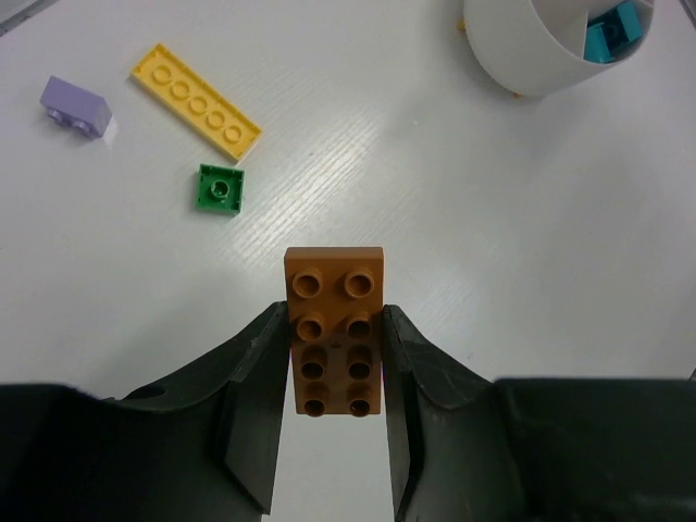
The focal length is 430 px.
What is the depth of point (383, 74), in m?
0.377
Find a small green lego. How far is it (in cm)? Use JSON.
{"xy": [220, 189], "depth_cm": 32.0}
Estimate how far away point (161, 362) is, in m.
0.312
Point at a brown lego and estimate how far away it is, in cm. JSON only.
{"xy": [335, 332], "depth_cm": 14.1}
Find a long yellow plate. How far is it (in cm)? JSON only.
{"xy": [196, 97], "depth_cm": 31.5}
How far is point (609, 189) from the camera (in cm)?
47.2
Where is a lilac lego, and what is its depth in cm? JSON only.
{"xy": [75, 107], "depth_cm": 26.8}
